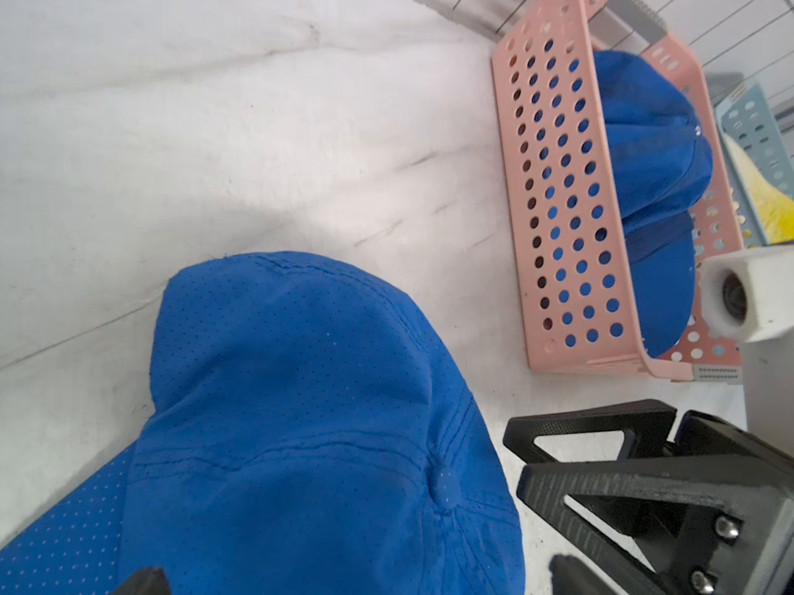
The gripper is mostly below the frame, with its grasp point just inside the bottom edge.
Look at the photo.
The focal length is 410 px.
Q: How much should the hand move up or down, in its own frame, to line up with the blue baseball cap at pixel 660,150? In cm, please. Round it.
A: 7 up
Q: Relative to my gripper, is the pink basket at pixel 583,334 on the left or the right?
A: right
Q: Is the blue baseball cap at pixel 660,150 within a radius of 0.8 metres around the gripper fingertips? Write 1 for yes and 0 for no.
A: 1
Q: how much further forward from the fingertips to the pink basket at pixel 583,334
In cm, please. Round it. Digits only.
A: 19
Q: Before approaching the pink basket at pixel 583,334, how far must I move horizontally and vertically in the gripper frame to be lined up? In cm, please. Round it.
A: 16 right and 3 down
